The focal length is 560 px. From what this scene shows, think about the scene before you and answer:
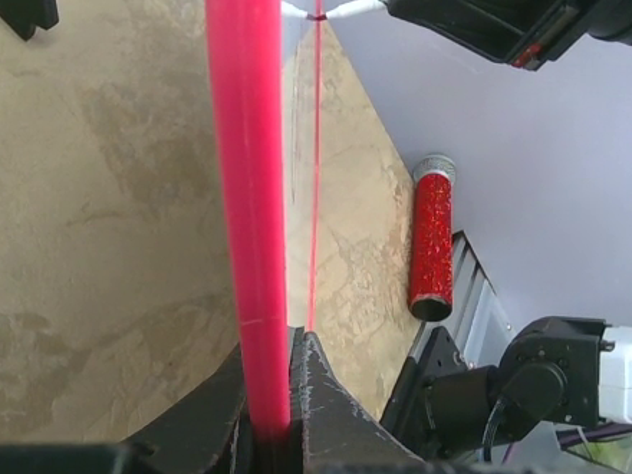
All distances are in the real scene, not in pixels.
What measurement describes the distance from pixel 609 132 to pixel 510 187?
0.119 metres

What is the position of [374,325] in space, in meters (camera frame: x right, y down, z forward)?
(0.049, 0.074, 0.470)

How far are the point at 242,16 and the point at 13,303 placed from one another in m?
0.212

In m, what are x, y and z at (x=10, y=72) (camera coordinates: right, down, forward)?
(-0.149, -0.080, 0.272)

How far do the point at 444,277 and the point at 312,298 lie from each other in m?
0.184

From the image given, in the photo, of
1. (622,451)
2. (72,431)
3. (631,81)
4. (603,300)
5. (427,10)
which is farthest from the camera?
(622,451)

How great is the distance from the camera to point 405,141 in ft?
2.231

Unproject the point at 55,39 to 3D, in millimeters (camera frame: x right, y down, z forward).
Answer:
(-141, -106, 302)

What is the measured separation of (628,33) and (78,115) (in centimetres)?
31.7

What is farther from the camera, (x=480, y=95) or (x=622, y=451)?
(x=622, y=451)

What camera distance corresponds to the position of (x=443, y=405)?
17.43 inches

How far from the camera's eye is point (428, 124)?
66.4 cm

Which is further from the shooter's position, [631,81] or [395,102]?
[395,102]

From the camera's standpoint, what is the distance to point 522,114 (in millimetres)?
626

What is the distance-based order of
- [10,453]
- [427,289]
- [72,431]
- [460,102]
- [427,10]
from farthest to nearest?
[460,102] → [427,289] → [427,10] → [72,431] → [10,453]

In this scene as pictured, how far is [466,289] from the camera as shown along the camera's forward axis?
0.660m

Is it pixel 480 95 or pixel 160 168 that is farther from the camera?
pixel 480 95

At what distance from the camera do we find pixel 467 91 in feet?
2.081

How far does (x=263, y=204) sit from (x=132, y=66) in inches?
12.01

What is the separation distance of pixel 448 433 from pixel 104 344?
0.288 m

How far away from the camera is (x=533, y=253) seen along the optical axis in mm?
690

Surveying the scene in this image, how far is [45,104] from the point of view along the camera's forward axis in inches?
11.09

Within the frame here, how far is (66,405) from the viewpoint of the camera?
235 mm
